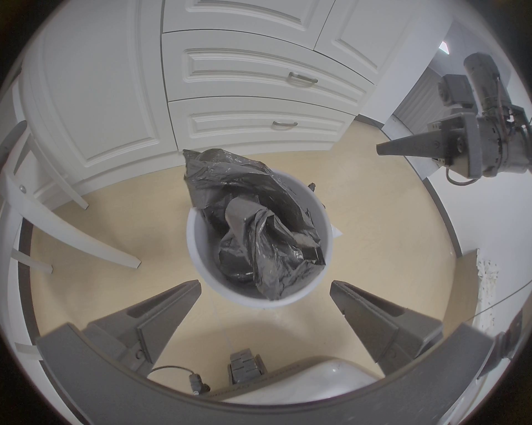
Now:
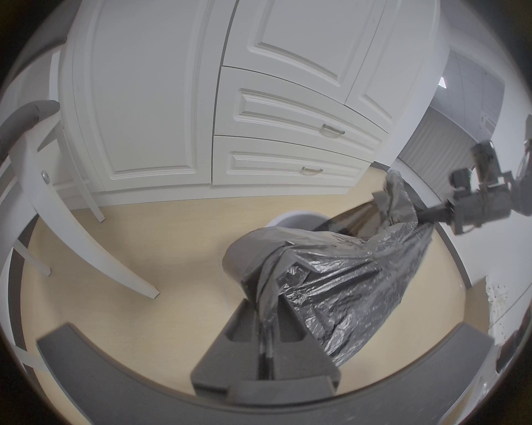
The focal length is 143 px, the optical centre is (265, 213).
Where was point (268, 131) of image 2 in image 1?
[225, 86]
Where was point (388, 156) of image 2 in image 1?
[379, 113]
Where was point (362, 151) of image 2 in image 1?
[343, 102]
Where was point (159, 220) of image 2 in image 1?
[135, 195]
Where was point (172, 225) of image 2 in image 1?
[146, 197]
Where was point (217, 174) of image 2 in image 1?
[181, 140]
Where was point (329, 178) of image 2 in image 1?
[306, 132]
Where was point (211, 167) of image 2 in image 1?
[173, 134]
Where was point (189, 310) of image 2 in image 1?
[167, 274]
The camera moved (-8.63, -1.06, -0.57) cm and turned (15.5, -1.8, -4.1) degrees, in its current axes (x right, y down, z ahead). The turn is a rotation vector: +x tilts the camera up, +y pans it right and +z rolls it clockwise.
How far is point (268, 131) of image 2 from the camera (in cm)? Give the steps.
In image 1: (225, 86)
Lens distortion: too large to triangulate
Depth by eye ≈ 40.2 cm
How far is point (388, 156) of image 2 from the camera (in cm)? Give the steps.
In image 1: (379, 113)
Lens distortion: too large to triangulate
Depth by eye ≈ 156.2 cm
